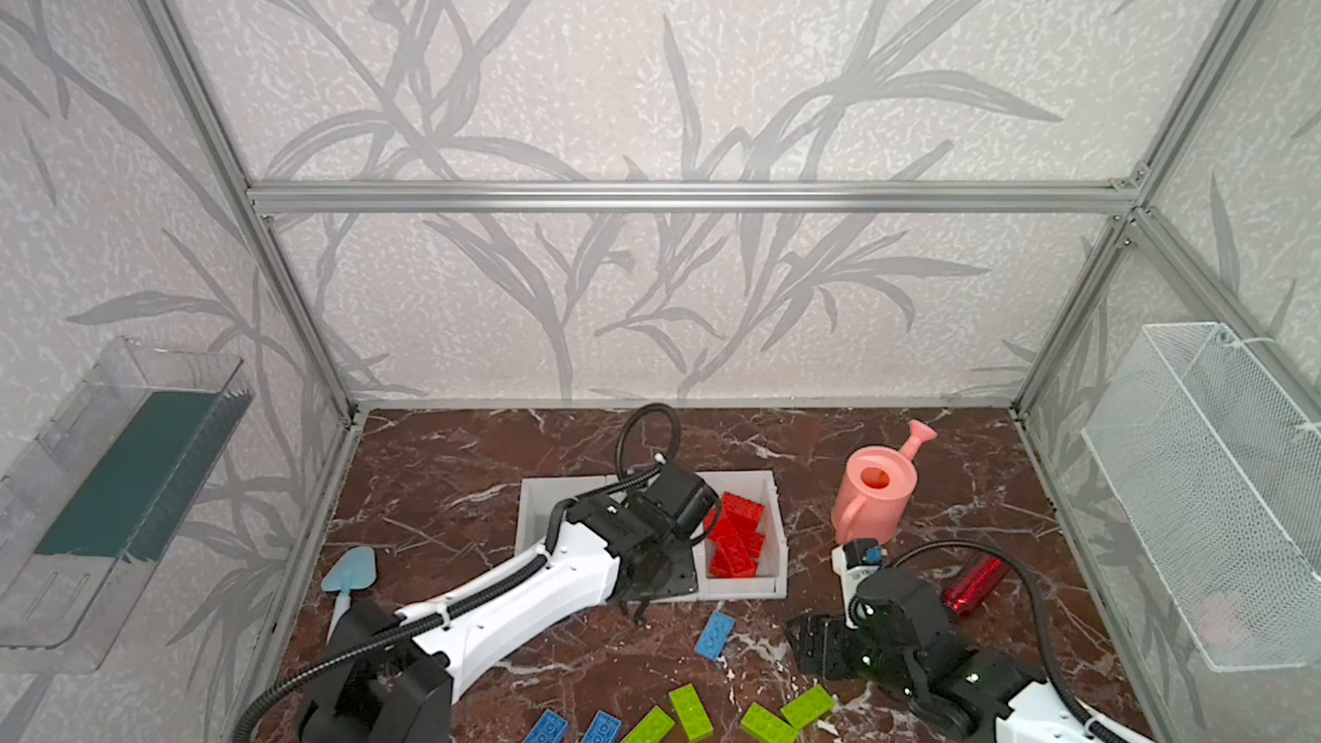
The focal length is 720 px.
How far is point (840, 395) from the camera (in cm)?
127.2
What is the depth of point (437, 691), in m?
0.44
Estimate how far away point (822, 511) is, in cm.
108.9
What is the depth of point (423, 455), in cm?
116.6
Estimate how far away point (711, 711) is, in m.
0.89
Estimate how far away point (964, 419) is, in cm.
121.9
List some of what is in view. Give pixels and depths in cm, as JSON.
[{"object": "red handled tool", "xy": [981, 580], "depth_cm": 97.4}, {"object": "pink toy watering can", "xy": [871, 501], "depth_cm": 96.9}]
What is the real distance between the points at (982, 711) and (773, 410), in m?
0.72
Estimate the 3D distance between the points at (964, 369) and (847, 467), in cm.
39.0
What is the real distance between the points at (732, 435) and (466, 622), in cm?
76.0
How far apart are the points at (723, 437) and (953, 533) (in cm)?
38.2
